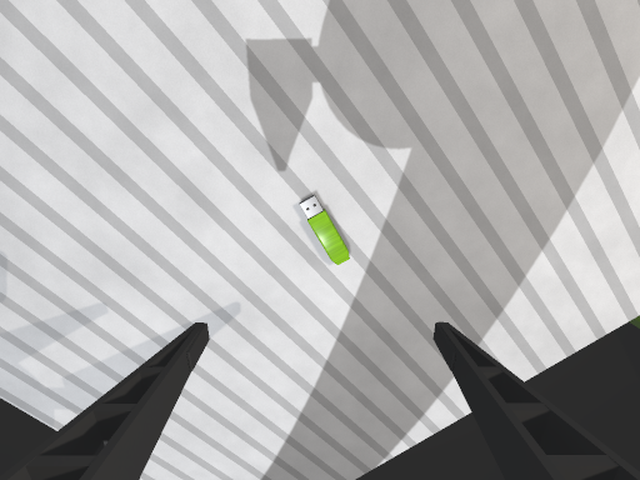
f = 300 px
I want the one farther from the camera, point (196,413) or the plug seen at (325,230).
point (196,413)

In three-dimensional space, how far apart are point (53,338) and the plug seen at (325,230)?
233 mm

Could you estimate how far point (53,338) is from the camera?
238 mm

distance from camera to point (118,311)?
232 mm

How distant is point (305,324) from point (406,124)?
164 mm

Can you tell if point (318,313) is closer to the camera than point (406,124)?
no

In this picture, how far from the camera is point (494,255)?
227 mm

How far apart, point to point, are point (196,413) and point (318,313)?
150 mm

